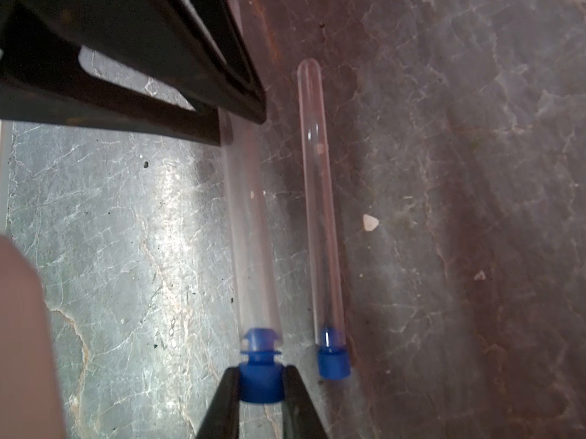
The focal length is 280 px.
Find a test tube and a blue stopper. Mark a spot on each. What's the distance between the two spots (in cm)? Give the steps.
Test tube: at (323, 249), depth ~ 15.8 cm
Blue stopper: at (259, 371), depth ~ 9.0 cm
Difference in the image plane ~ 4.9 cm
Depth difference = 15.8 - 9.0 = 6.8 cm
Total distance = sqrt(difference in the image plane**2 + depth difference**2) = sqrt(4.9**2 + 6.8**2) = 8.4 cm
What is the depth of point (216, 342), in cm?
15.9
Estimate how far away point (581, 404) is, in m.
0.132
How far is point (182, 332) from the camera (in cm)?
16.2
